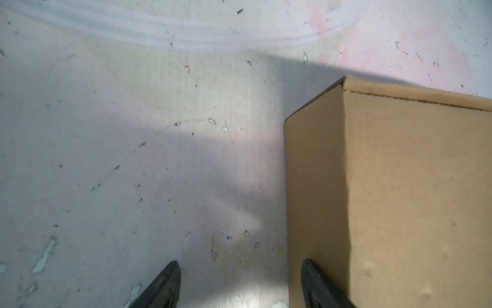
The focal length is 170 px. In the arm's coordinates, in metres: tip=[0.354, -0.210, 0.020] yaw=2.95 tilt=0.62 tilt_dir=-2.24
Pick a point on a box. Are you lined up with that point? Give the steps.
Box: at (388, 149)
Spot straight below the gripper: (230, 257)
Offset right in the picture ~ 0.062 m
Offset up in the picture ~ 0.058 m
Picture right, in the arm's axes = (cos(yaw), sin(yaw)) = (cos(2.95), sin(2.95)) = (-0.982, 0.190)
Picture up, in the arm's axes = (-sin(yaw), cos(yaw)) = (-0.190, -0.982)
Move = offset right * picture right + offset up * picture up = 0.062 * (-0.982, 0.190) + 0.058 * (-0.190, -0.982) = (-0.072, -0.045) m
Target = tip + move = (0.354, -0.210) + (-0.072, -0.045) = (0.282, -0.255) m
Distance to move = sqrt((-0.072)**2 + (-0.045)**2) = 0.085 m
Lined up (within 0.02 m)? 0.085 >= 0.02, so no
